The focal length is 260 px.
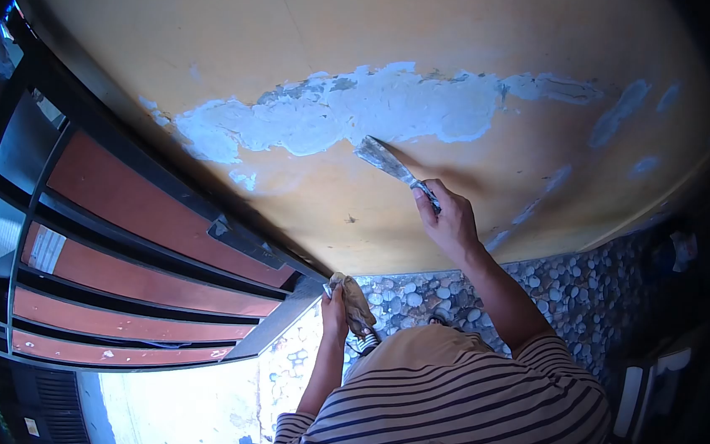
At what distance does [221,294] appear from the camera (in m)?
0.676

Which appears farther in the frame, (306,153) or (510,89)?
(306,153)

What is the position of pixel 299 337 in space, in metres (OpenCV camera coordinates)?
(-0.349, 0.741, 1.509)

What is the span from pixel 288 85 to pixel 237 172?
238mm

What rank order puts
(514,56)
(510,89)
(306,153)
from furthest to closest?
(306,153), (510,89), (514,56)

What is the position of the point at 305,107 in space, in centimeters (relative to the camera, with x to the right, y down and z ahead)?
(-6.1, -14.5, 29.8)

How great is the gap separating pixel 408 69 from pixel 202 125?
11.48 inches

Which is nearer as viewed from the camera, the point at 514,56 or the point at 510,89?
the point at 514,56

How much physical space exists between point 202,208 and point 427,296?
1289 millimetres

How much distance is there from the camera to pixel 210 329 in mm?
762

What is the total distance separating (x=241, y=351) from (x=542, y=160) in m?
1.441

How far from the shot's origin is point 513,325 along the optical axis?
14.42 inches

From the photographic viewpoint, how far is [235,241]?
1.616 ft

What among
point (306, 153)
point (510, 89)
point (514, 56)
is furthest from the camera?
point (306, 153)

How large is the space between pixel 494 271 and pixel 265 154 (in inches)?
16.40

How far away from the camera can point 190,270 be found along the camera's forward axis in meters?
0.505

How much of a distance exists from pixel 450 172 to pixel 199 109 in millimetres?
425

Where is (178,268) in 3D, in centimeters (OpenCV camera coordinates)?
(-39.8, 10.7, 47.7)

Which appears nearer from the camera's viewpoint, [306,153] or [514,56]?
[514,56]

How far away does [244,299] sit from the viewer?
802mm

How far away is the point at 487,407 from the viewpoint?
0.182m

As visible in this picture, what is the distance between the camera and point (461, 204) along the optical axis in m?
0.364

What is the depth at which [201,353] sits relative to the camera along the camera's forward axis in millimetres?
832
